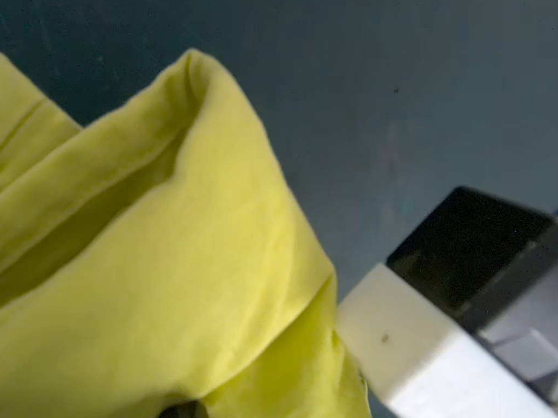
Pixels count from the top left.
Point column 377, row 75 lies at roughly 0.211 meters from the camera.
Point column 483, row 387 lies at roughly 0.090 meters from the camera.
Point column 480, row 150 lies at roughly 0.306 meters from the camera.
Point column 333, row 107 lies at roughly 0.191 meters from the camera.
